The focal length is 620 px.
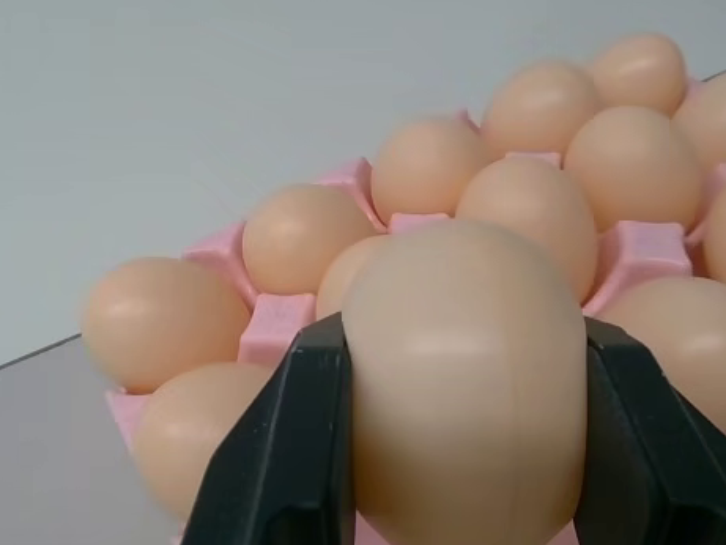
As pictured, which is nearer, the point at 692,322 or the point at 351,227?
the point at 692,322

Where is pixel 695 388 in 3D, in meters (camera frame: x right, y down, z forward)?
(0.069, 0.024, 0.125)

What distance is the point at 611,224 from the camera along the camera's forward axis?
0.574ft

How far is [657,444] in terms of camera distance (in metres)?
0.064

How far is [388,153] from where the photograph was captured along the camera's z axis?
193 mm

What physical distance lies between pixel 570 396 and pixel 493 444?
1.2cm

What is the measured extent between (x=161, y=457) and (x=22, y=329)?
0.383 feet

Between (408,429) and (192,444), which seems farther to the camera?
(192,444)

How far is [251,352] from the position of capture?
0.509 ft

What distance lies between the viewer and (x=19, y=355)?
209mm

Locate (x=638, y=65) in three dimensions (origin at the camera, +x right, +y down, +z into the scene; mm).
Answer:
(100, -75, 222)

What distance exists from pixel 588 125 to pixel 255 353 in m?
0.121

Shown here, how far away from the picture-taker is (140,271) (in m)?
0.163

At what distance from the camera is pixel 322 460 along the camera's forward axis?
6.4 cm

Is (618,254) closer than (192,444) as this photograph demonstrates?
No

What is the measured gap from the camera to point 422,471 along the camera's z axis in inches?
2.97

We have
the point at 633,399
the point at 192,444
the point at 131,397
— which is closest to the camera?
the point at 633,399

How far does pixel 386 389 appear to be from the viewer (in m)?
0.077

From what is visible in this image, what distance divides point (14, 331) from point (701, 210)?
0.225 metres

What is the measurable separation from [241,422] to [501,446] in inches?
1.21

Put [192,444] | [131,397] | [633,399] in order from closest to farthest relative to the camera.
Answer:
[633,399] < [192,444] < [131,397]

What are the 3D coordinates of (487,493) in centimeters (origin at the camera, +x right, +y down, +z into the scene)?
(1.5, 2.7, 7.4)

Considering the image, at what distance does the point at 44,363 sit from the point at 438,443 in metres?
0.174
